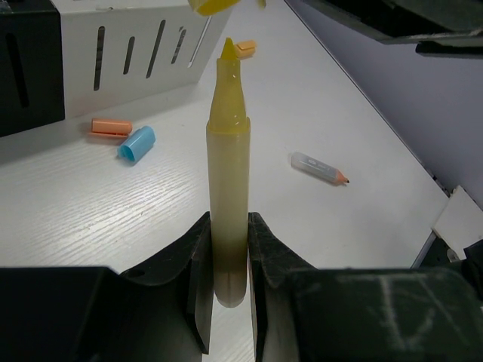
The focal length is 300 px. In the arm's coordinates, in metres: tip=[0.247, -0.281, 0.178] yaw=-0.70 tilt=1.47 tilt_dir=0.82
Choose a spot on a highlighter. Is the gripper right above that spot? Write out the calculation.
Highlighter: pixel (229, 124)
Going straight down, the gripper lands at: (232, 217)
Offset right in the picture ≈ -0.029 m
Offset up in the picture ≈ -0.003 m
Picture right, in the arm's axes = (cos(yaw), sin(yaw)) = (cos(-0.70), sin(-0.70)) = (0.765, -0.644)
Picture up, in the arm's axes = (-sin(yaw), cos(yaw)) = (0.644, 0.765)
Move = offset right × picture right + offset up × picture up = -0.029 × (0.765, -0.644) + (-0.003) × (0.644, 0.765) = (-0.024, 0.016) m
Goal = tip + move = (0.247, -0.281) + (-0.024, 0.016) = (0.223, -0.265) m
Length of the move = √((-0.024)² + 0.016²) = 0.029 m
Lined up (within 0.02 m)? 0.029 ≥ 0.02, so no
